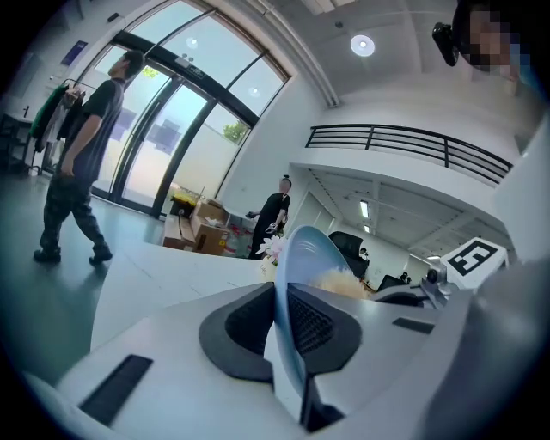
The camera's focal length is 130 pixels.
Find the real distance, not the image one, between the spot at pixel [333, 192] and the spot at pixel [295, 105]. 295 centimetres
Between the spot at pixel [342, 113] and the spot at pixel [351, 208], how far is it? 322 centimetres
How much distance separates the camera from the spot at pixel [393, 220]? 338 centimetres
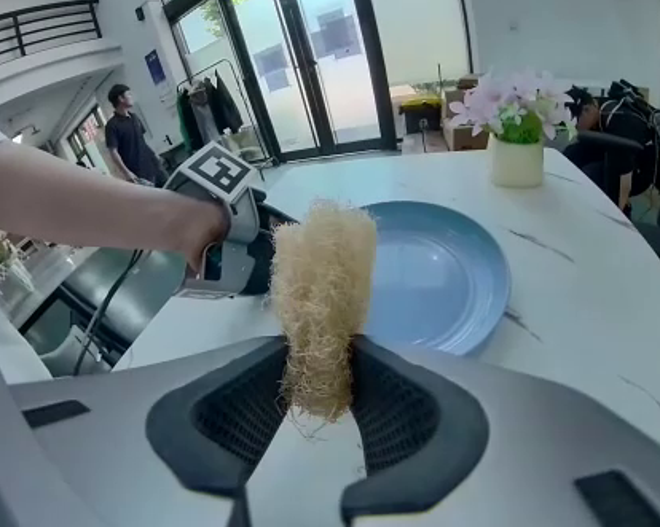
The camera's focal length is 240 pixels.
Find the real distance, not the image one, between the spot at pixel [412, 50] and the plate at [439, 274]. 268 centimetres
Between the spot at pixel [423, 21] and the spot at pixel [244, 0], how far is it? 204 centimetres
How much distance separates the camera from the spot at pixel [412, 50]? 176 centimetres
